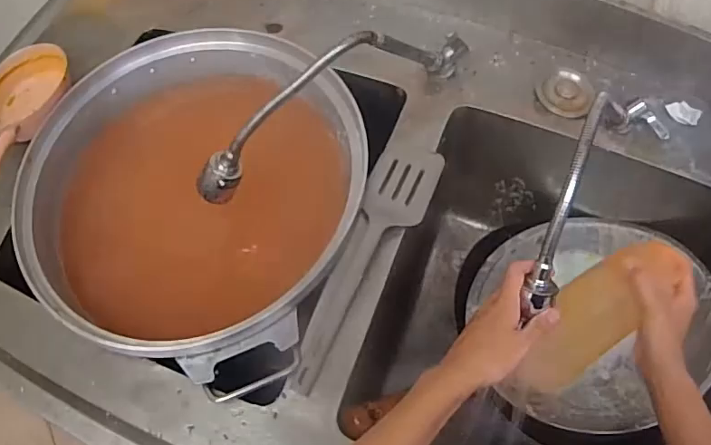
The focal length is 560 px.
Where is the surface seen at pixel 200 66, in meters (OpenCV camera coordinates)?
(-0.239, -0.234, 0.802)

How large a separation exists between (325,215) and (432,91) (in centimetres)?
24.8

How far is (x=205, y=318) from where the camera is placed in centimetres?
81.9

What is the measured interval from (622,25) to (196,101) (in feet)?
2.194

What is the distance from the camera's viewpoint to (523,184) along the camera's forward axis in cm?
84.7

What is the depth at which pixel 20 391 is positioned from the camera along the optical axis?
21.68 inches

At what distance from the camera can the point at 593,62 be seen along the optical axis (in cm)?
74.4

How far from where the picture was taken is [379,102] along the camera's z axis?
2.380 feet

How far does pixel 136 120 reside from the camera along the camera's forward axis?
0.787m

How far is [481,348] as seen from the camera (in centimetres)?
46.7

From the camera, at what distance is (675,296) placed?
48.7 cm

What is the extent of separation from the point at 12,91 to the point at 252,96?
40.5 centimetres

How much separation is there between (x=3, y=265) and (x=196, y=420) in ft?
1.137

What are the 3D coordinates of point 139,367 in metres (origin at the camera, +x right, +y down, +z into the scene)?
(-0.244, 0.155, 0.572)

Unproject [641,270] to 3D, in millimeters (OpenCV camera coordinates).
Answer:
(270, 45, 480)

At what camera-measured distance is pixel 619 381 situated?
2.438 feet
